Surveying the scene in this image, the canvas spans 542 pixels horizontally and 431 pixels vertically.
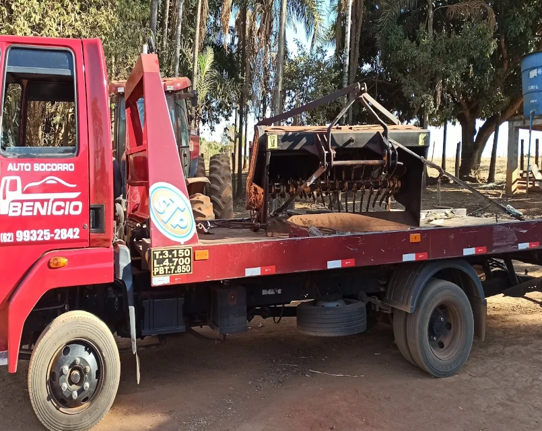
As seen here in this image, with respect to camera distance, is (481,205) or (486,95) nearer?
(481,205)

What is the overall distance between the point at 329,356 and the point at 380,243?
158 centimetres

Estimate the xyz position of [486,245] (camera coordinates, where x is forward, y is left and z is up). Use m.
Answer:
(4.96, -2.03, -0.28)

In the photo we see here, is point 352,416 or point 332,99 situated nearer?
point 352,416

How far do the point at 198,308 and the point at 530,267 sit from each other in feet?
22.3

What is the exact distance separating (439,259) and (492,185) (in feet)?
44.4

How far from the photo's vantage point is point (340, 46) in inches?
736

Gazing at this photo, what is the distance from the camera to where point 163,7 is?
17.0m

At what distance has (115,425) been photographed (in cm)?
381

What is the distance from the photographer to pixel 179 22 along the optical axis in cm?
1364

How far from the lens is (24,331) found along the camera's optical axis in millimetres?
3690

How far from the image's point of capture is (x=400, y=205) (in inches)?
221

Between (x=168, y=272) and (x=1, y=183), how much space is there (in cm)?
125

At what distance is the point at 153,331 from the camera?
4.05 meters

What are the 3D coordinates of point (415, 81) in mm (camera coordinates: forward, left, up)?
(16898, -4699, 4389)

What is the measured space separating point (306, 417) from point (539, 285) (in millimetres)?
3429

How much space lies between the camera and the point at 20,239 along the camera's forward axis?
3.32 m

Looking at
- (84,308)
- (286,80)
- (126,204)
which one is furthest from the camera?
(286,80)

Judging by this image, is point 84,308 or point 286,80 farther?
point 286,80

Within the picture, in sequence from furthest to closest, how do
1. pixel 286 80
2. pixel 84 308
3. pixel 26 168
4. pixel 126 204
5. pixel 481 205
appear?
pixel 286 80, pixel 481 205, pixel 126 204, pixel 84 308, pixel 26 168

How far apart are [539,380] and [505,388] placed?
40 centimetres

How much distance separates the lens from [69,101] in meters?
3.91

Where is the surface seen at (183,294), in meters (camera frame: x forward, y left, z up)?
(4.20, 0.72, -0.65)
